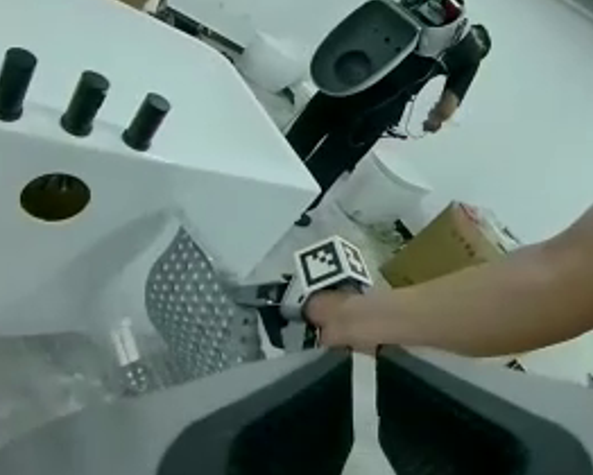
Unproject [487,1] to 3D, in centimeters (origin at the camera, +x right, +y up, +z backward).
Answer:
(164.2, 208.1, -225.9)

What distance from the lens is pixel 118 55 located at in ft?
2.209

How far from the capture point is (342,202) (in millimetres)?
2459

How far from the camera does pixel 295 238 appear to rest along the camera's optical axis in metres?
1.795

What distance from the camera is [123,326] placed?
91.1 cm

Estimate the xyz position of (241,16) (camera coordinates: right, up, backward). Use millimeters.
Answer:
(-678, 2346, -3256)

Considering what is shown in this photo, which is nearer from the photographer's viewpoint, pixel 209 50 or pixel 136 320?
pixel 136 320

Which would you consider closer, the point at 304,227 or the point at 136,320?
the point at 136,320

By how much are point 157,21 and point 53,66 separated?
615mm

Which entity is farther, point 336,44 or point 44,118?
point 336,44

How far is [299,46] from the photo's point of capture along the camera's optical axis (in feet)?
11.100

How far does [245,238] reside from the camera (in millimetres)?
875

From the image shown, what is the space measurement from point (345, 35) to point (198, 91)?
2.410 ft

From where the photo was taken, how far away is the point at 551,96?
2.045 m

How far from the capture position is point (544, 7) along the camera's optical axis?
196.0cm

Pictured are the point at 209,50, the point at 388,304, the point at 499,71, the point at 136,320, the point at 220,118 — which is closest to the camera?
the point at 388,304

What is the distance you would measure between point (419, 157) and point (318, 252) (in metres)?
2.638

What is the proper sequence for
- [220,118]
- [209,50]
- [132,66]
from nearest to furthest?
[132,66] < [220,118] < [209,50]

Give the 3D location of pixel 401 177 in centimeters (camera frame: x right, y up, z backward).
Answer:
(72.7, 41.2, -227.0)

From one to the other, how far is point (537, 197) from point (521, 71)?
3.500 ft

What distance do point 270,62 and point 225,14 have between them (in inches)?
34.64

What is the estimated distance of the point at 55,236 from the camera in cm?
54.8

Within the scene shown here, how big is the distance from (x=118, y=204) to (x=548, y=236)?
8.912 ft
